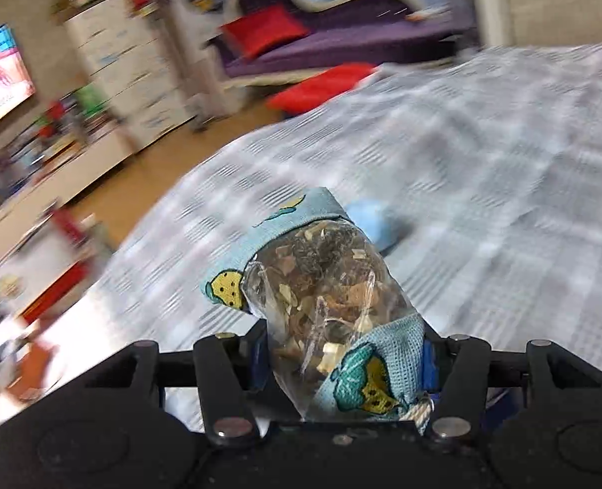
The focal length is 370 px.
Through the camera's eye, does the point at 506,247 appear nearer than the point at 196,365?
No

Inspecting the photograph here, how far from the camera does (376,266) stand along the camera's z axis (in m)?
0.119

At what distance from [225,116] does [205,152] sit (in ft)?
1.580

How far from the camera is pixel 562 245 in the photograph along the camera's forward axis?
319 mm

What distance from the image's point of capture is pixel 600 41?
0.506 meters

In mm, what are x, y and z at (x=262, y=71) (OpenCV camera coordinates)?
(-222, -917, 1839)

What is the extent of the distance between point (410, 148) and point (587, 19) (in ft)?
1.785

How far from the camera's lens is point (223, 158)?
29.06 inches

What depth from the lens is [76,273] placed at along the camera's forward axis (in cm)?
79.7

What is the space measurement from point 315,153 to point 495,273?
37.1 cm

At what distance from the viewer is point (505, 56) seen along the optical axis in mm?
621

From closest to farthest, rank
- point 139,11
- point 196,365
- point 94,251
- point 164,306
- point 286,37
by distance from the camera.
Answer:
point 196,365
point 164,306
point 94,251
point 286,37
point 139,11

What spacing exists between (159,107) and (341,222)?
9.058 ft

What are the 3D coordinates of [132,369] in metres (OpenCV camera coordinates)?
(-0.043, 0.031, 0.084)

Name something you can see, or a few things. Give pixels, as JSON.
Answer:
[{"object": "sofa", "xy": [335, 35]}]

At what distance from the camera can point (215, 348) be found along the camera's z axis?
0.301 feet

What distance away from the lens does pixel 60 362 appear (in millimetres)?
657

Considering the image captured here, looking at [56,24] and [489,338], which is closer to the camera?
[489,338]
